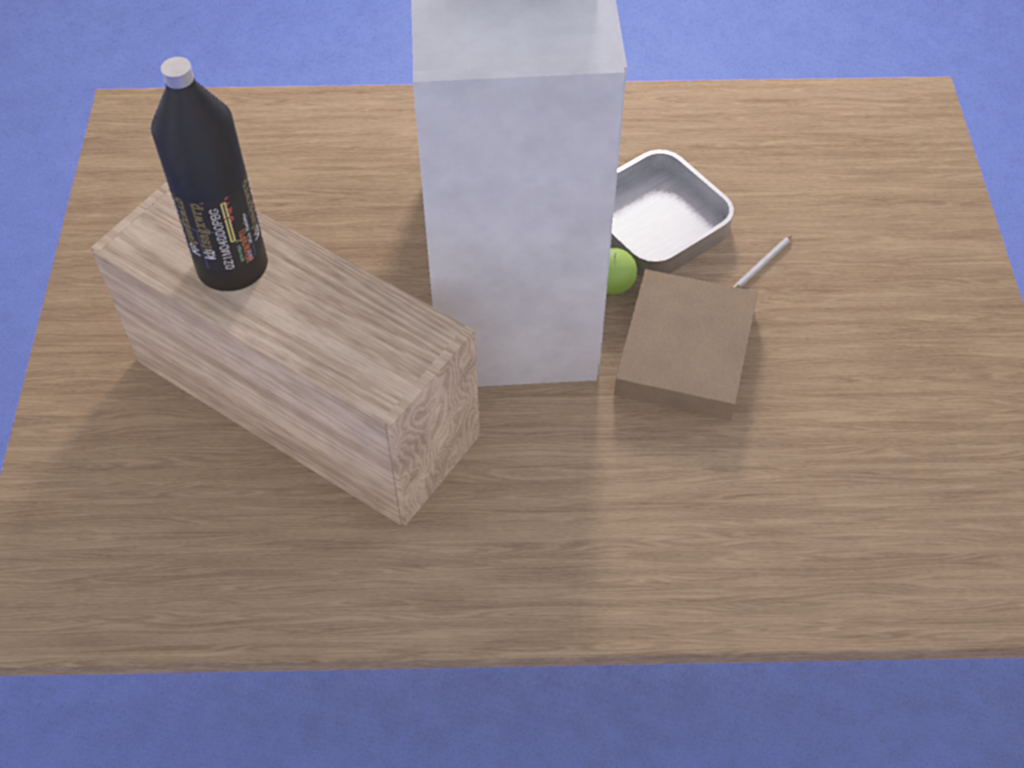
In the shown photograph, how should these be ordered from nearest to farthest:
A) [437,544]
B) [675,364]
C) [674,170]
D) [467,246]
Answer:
[467,246] → [437,544] → [675,364] → [674,170]

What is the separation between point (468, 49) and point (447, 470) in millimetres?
568

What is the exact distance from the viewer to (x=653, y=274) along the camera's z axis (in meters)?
1.79

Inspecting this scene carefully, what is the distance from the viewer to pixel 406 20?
10.310 ft

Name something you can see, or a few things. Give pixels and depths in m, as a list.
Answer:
- tray [667,212]: 1.904 m
- bottle [208,181]: 1.373 m

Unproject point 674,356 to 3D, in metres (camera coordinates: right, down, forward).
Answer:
(0.219, -0.037, 1.704)

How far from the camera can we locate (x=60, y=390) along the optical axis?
172.5cm

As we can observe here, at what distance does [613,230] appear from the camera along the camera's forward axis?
1837 mm

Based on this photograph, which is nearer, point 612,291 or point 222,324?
point 222,324

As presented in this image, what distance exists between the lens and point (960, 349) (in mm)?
1760

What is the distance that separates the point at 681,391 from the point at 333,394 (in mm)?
487

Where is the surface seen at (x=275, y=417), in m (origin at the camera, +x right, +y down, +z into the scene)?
(-0.299, 0.042, 1.595)

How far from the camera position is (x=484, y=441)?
167.6 cm

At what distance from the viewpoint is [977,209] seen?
191.0cm

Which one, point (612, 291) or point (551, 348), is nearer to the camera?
point (551, 348)

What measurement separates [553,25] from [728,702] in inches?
49.70

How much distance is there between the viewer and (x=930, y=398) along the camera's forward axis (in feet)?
5.62

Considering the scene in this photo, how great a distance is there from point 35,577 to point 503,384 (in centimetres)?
64.7
